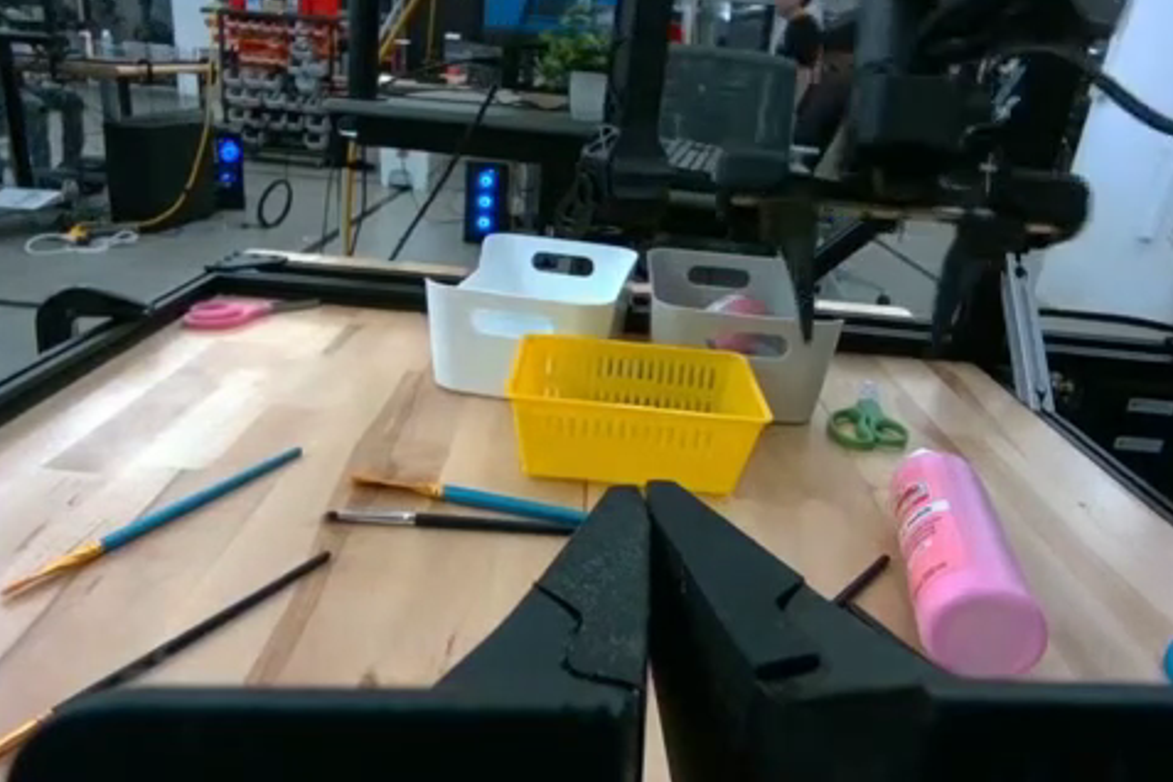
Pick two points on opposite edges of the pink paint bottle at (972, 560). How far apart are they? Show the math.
Actual span ~ 4.7 cm
Endpoints: (911, 590), (1006, 545)
Apparent span = sqrt((1006 - 911)**2 + (590 - 545)**2) = 105 px
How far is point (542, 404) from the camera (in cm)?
44.3
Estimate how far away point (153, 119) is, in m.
3.503
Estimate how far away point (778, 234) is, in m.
0.434
